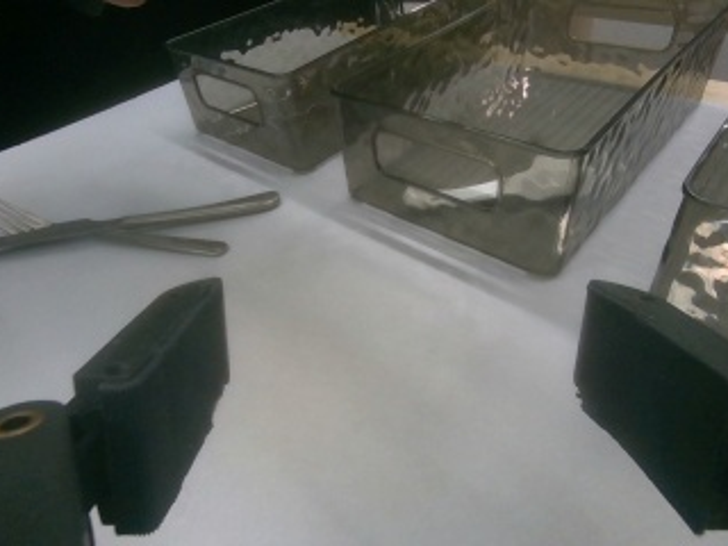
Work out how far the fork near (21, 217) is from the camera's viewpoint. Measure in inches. 14.4in.
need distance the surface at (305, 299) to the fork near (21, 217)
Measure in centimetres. 25.1cm.
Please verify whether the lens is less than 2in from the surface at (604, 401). No.
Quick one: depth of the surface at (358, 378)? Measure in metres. 0.231m.
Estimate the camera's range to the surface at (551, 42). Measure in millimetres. 442mm.
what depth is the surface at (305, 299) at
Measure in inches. 10.8in.
